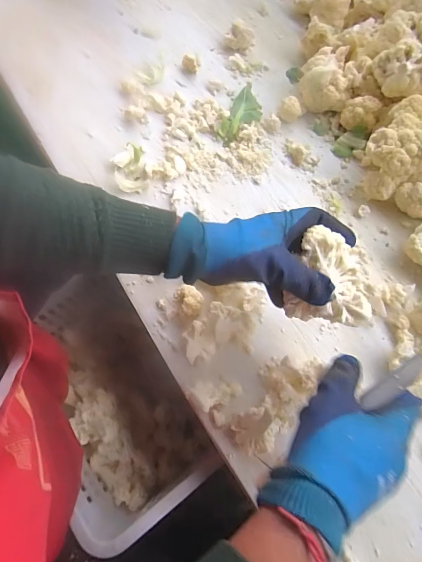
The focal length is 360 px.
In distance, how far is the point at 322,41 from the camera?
2.197ft

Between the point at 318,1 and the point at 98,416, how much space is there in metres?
0.889

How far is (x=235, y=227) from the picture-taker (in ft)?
1.188

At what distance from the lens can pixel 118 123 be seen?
25.85 inches

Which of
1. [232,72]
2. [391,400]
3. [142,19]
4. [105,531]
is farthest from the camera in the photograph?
[142,19]

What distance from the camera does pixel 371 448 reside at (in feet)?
0.910

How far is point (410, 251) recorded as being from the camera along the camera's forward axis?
494mm

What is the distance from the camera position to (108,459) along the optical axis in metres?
0.601

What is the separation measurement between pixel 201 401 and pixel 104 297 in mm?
379

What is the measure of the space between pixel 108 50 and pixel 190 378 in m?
0.703

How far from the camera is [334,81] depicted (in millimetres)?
604

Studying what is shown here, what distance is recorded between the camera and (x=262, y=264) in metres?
0.340

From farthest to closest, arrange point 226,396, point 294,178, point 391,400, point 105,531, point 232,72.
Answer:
point 232,72, point 294,178, point 105,531, point 226,396, point 391,400

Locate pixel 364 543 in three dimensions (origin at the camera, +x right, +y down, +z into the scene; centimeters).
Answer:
(15.8, 27.0, 38.2)

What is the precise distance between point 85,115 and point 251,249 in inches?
20.17

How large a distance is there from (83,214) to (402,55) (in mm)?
545

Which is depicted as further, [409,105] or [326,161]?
[326,161]

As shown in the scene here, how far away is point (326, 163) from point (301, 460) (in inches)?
19.56

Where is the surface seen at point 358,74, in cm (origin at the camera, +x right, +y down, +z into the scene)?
(25.1, -35.2, 60.3)

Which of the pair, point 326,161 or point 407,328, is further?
point 326,161

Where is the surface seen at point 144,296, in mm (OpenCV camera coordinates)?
(-93, 21, 509)

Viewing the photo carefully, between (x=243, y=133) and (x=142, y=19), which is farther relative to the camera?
(x=142, y=19)

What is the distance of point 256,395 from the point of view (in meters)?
0.449
